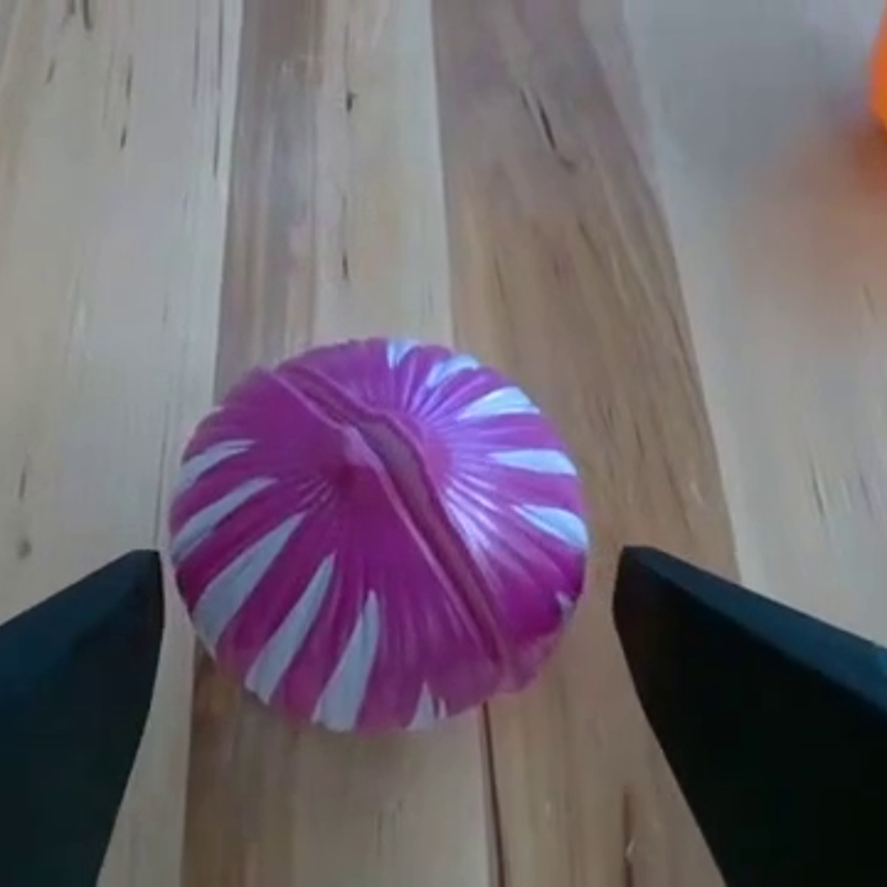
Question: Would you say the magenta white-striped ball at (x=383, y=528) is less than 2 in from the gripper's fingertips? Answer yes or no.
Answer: Yes.

